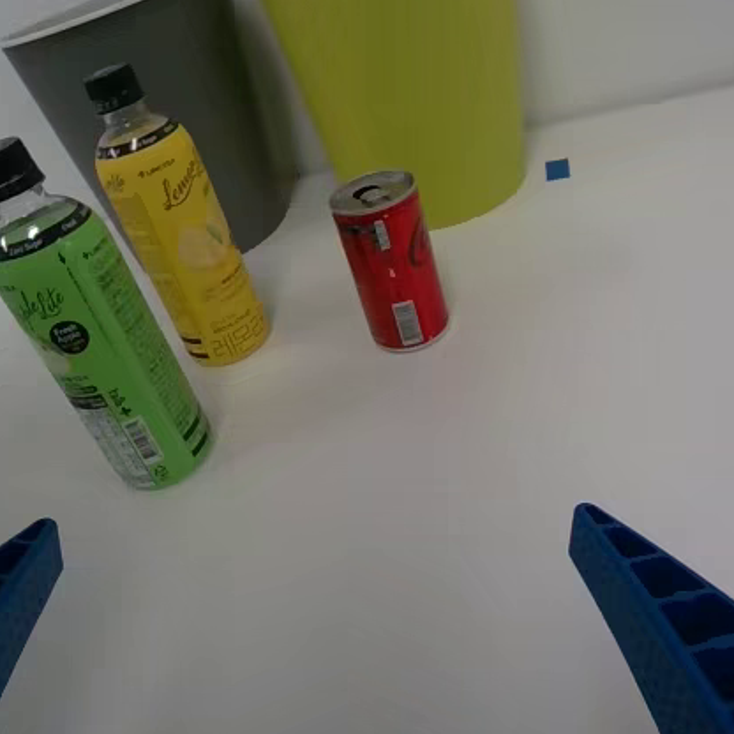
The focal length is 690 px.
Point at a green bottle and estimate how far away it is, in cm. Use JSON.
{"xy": [59, 272], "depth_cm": 32.9}
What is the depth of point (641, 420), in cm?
34.3
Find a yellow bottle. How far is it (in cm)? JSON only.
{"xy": [156, 179], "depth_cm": 41.8}
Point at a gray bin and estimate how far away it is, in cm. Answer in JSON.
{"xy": [186, 50], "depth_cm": 53.0}
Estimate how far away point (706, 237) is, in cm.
44.6
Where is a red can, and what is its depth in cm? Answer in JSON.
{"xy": [381, 230], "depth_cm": 39.3}
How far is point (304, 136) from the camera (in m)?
0.715
